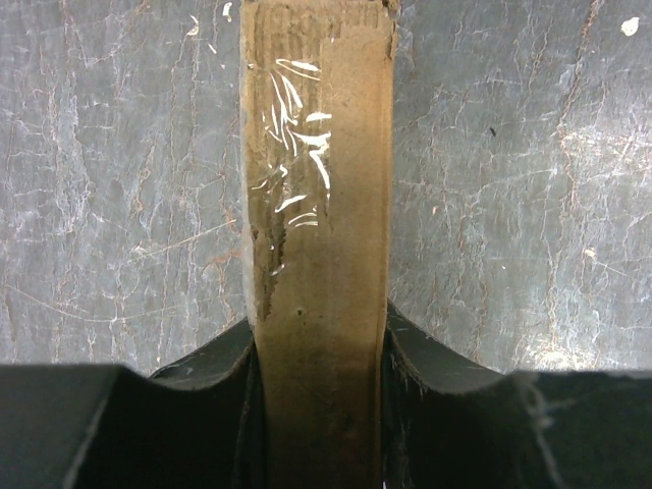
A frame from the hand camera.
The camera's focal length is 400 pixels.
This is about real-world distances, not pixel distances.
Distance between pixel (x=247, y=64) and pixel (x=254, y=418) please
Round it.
8 cm.
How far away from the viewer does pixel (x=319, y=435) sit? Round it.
10 cm.
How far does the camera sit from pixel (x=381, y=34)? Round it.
8 cm.
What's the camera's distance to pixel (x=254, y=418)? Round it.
9 cm.
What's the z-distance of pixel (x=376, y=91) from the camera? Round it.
8 cm.
